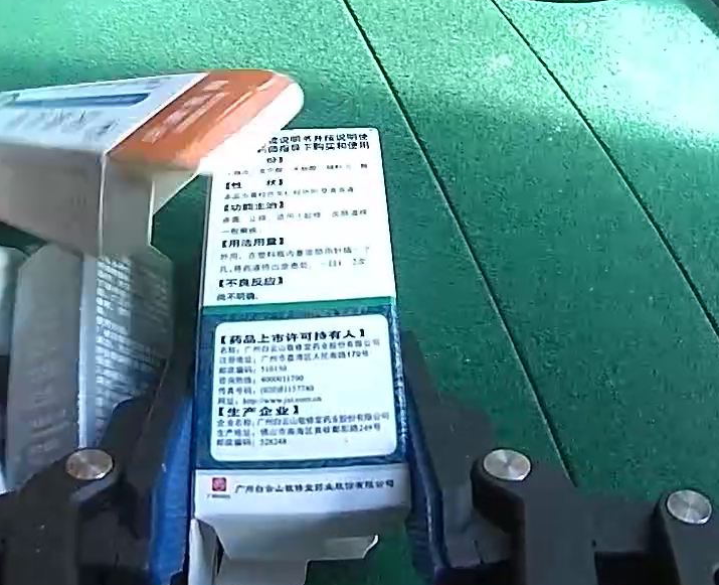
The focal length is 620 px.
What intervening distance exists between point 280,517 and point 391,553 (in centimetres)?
4.0

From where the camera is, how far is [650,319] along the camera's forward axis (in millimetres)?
137

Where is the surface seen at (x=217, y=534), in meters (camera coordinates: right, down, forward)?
(-0.022, 0.040, 0.095)

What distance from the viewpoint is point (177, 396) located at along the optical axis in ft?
0.313

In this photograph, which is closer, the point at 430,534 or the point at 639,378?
the point at 430,534

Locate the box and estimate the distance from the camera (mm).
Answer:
(299, 310), 106 mm

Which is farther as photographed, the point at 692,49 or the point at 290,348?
the point at 692,49

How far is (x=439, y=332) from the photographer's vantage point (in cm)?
14.2

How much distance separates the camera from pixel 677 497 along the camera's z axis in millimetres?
75

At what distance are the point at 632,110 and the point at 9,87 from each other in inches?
8.69

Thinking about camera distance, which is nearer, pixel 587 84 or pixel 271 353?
pixel 271 353

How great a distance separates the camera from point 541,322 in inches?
5.54

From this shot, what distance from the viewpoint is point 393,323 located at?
0.346 ft

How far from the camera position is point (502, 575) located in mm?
72

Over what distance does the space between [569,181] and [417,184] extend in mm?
41

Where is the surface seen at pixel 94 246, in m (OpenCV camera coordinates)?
(-0.050, -0.008, 0.110)

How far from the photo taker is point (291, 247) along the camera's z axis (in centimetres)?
11.2

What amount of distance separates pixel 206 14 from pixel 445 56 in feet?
0.301
